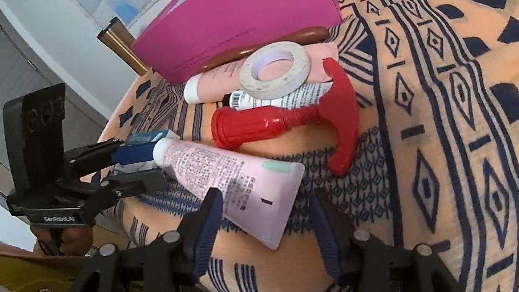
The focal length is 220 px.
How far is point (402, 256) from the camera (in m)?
0.062
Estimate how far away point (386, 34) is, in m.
0.165
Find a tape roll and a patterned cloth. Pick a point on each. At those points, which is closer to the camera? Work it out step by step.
Tape roll: at (274, 88), depth ≈ 15.9 cm
Patterned cloth: at (448, 60), depth ≈ 11.6 cm
Comparison: 11.6 < 15.9
Closer: patterned cloth
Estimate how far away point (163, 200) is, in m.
0.198
